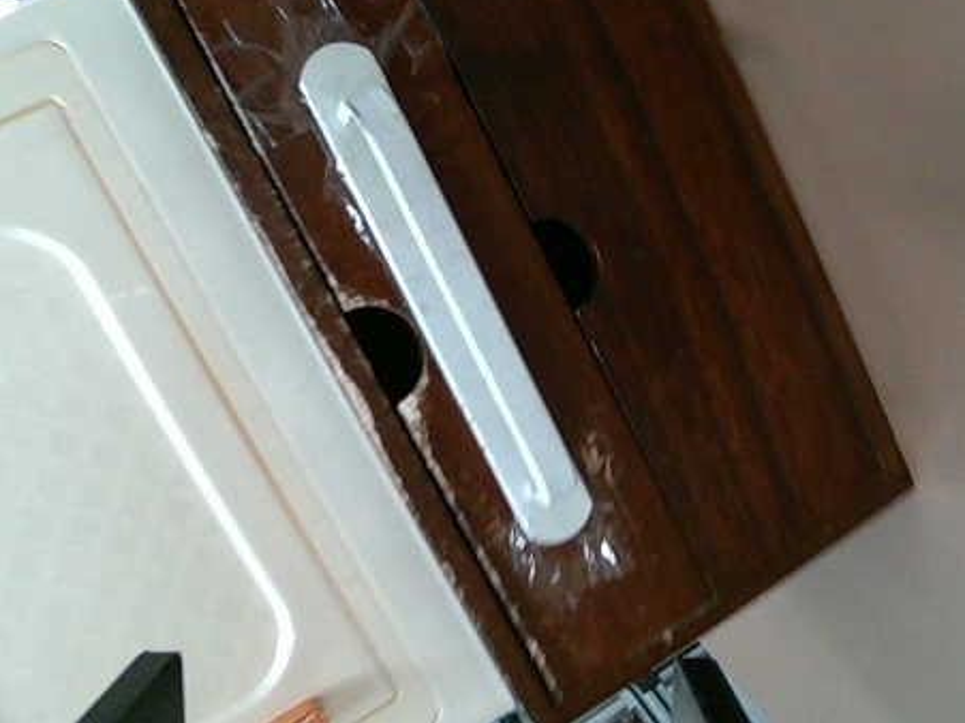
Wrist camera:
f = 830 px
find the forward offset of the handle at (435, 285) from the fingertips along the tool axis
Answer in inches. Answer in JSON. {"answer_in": 6.3}
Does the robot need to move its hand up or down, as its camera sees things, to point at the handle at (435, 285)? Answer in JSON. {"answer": "up"}
